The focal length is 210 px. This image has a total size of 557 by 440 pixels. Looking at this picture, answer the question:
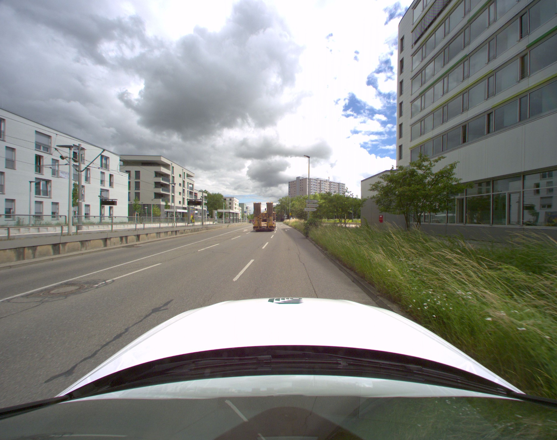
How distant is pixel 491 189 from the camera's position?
11.9 meters

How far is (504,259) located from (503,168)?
10.00 metres

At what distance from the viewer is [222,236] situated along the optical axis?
19.3 meters

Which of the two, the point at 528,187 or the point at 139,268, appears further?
the point at 528,187

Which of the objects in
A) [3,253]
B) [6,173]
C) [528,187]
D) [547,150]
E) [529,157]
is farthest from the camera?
[6,173]

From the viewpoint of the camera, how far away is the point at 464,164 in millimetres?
12934

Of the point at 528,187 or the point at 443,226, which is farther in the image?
the point at 443,226

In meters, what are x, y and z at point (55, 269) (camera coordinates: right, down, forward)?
(-7.36, 1.61, 6.77)

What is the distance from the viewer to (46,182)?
1132 inches

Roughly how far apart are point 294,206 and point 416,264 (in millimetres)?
54688

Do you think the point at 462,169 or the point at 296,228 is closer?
the point at 462,169

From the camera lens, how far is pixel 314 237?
1230 centimetres

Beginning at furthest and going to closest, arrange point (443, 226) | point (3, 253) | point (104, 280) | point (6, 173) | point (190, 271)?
point (6, 173)
point (443, 226)
point (3, 253)
point (190, 271)
point (104, 280)

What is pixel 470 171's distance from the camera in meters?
12.6

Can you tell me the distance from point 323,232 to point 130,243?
11.7 meters

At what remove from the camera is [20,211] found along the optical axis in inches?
1001

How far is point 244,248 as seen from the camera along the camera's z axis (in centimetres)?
1123

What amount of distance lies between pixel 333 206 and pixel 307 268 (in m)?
11.8

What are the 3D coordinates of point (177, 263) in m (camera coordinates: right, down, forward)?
(-3.81, 1.59, 7.56)

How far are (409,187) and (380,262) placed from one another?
5.29 meters

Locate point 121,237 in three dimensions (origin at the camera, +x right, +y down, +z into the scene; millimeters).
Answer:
(-9508, 1078, 12278)

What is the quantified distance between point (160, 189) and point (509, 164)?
209 feet

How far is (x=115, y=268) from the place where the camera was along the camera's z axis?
6.89 m
